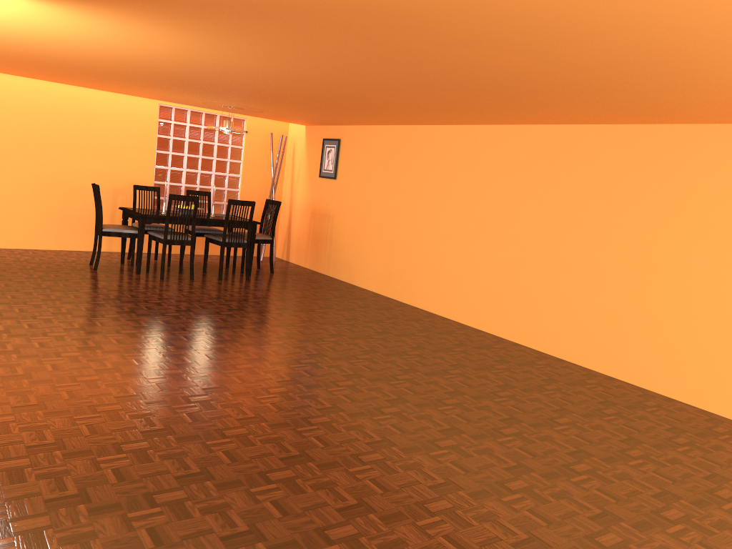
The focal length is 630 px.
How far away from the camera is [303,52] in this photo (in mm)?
3143

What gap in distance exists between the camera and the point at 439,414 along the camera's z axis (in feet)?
10.6

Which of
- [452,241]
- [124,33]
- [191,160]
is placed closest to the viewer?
[124,33]

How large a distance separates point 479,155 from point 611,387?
2269 mm

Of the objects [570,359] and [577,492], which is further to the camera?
[570,359]

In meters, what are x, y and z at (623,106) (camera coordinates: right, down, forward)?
(1.46, -0.95, 3.59)

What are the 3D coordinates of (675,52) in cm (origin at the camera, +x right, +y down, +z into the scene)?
(112, -81, 230)

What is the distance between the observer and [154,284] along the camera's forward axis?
566cm

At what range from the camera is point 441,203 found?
5.80m

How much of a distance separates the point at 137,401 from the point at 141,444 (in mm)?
476

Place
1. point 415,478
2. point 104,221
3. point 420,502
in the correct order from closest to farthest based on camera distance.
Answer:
point 420,502 < point 415,478 < point 104,221

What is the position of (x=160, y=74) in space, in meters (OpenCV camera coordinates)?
(-1.51, -1.46, 4.65)

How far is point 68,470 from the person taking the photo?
2.23m

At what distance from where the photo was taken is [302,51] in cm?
313

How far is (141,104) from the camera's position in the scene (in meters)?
7.08

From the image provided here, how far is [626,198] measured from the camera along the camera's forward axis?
4298 millimetres

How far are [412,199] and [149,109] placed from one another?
3.25m

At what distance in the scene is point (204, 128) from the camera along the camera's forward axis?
7539 mm

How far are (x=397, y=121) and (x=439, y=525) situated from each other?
4472 mm

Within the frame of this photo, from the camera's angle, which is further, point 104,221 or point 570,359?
point 104,221

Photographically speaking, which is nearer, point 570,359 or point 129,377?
point 129,377

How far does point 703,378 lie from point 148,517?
3323 millimetres

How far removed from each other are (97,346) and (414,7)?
105 inches
